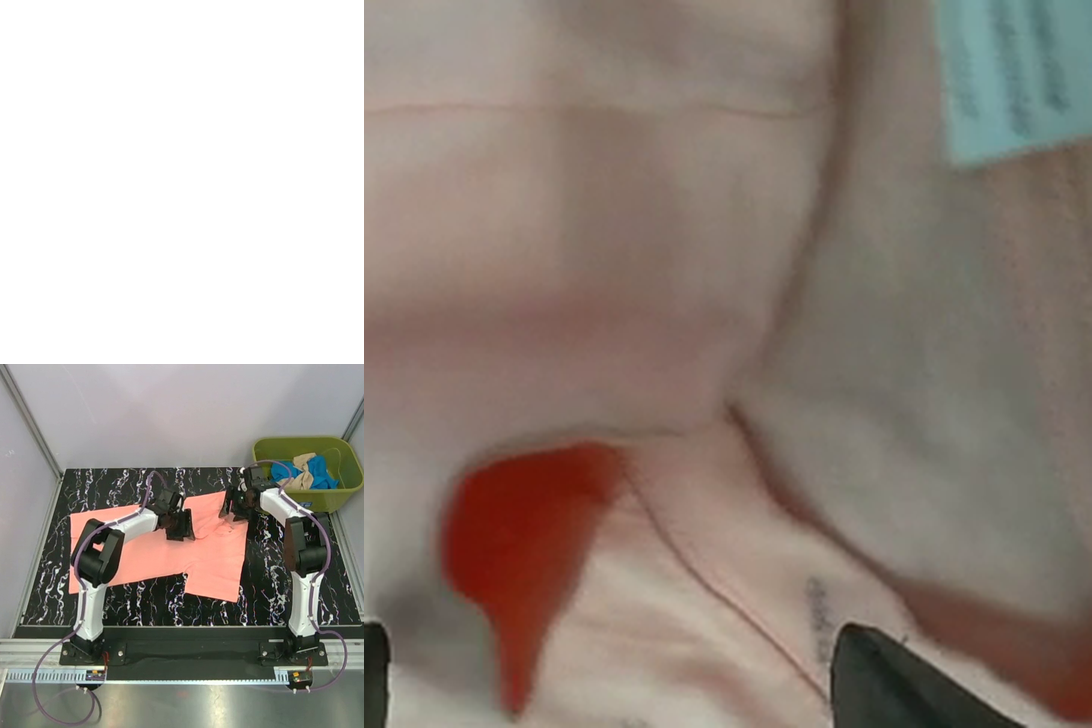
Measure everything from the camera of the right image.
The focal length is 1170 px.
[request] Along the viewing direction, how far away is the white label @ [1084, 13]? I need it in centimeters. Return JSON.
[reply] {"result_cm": 13.7}
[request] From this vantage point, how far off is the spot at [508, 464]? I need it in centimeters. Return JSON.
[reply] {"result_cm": 18.7}
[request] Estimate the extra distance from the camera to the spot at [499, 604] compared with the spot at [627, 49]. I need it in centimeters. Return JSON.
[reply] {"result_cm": 3.3}
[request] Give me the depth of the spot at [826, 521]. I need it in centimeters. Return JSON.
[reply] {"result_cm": 17.5}
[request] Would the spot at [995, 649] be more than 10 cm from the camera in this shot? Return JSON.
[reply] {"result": true}
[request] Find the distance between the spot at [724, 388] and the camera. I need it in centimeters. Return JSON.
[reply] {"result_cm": 17.3}
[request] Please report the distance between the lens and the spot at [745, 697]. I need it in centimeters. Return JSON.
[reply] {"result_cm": 18.6}
